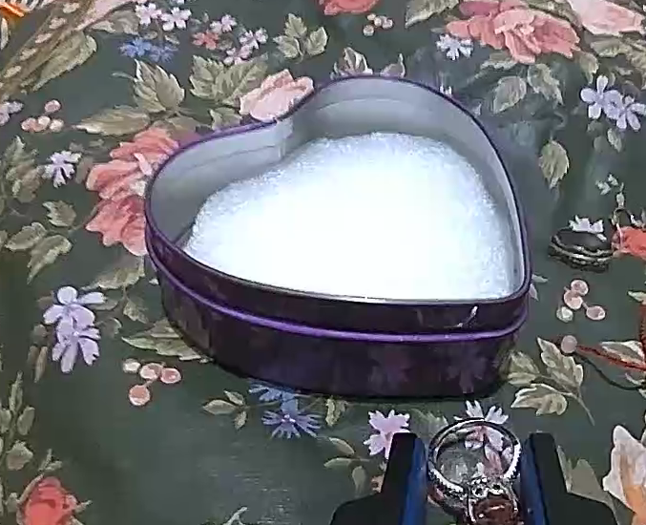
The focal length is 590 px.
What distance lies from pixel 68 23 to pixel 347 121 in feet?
0.717

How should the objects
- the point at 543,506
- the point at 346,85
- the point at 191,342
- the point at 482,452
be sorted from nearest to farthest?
the point at 543,506 → the point at 482,452 → the point at 191,342 → the point at 346,85

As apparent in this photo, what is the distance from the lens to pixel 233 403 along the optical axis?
0.138 metres

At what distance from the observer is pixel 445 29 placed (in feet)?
0.767

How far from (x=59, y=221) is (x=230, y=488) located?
0.376ft

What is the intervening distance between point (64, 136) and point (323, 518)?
6.82 inches

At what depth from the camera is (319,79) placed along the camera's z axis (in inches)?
9.34

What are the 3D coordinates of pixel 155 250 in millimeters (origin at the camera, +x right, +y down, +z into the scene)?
(-42, -3, 142)

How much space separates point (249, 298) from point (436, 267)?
4.5 cm

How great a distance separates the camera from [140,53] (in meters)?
0.244

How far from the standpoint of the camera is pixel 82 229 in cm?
18.5

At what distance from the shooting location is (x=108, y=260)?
17.4 cm

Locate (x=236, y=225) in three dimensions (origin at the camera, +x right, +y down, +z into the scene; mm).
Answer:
(-24, -10, 157)

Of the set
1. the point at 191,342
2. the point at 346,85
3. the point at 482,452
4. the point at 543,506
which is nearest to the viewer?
the point at 543,506

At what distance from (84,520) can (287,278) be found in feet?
0.257

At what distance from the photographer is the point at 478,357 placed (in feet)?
0.431

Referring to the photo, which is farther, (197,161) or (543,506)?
(197,161)

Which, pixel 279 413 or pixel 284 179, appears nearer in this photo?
pixel 279 413

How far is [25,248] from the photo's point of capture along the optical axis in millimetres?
179

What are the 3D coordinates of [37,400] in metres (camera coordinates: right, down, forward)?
(-0.083, 0.036, 0.149)

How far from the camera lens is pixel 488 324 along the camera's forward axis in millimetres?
124

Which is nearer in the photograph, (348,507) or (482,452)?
(348,507)

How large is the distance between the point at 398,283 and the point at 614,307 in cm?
7.5
